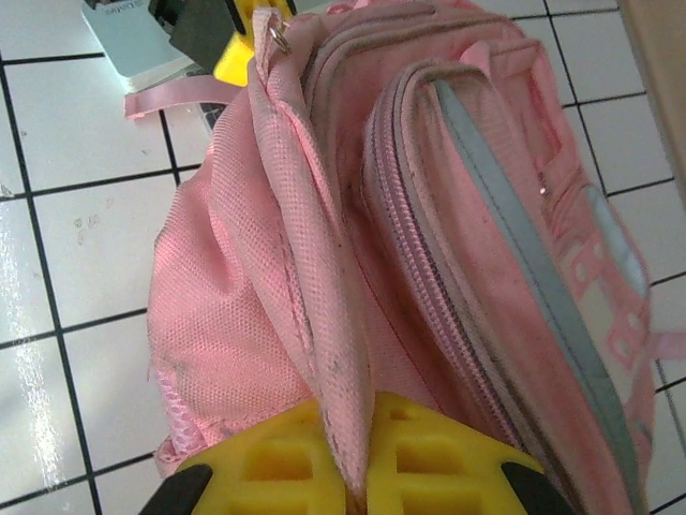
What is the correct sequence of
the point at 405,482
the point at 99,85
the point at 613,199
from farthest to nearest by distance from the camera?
the point at 613,199 → the point at 99,85 → the point at 405,482

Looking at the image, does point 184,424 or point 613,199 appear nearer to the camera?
point 184,424

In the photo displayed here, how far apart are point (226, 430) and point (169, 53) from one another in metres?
0.309

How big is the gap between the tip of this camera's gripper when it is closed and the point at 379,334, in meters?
0.024

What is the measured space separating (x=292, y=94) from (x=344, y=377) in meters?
0.059

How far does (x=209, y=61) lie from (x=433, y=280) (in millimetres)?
193

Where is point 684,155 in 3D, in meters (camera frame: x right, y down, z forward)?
(0.378, -0.118, 0.463)

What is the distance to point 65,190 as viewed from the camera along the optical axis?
0.996 ft

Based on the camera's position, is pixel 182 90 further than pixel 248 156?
Yes

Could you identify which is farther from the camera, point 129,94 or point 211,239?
point 129,94

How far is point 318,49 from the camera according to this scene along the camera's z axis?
117mm

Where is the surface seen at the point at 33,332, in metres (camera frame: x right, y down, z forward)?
(-0.211, 0.048, 0.286)

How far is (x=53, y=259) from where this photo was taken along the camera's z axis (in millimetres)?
295

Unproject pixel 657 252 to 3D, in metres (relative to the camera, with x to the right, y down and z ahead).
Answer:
(0.329, -0.010, 0.437)

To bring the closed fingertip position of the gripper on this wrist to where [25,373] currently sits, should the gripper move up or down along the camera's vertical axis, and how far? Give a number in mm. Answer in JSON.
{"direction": "down", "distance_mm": 41}

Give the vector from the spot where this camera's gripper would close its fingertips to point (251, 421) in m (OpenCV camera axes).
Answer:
(-0.022, 0.001, 0.001)

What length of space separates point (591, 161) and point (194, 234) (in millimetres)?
454

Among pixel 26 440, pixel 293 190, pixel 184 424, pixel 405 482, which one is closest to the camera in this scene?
pixel 405 482

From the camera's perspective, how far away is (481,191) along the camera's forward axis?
12.6 cm

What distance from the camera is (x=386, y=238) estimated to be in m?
0.115

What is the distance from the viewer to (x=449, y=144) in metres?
0.127

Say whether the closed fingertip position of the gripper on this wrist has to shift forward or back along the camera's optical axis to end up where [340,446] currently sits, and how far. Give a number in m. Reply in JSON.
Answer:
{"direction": "back", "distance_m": 0.025}

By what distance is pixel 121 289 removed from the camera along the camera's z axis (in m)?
0.304

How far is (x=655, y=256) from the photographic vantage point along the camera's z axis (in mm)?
436

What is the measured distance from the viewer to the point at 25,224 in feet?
0.964

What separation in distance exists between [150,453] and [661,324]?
483 millimetres

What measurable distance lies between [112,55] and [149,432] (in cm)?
27.2
